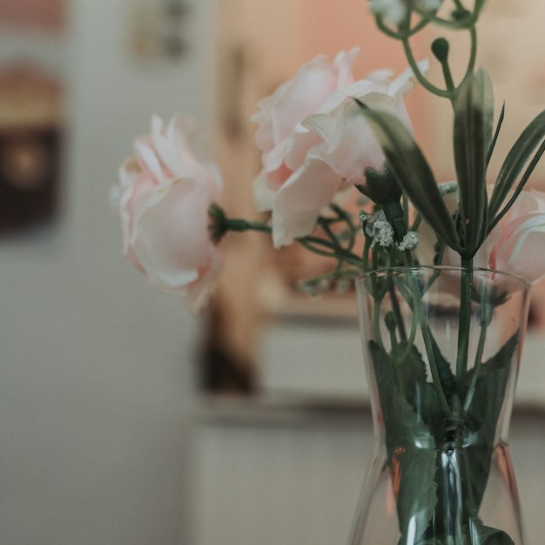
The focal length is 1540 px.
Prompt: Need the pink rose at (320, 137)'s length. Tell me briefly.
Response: Maybe 0.059m.

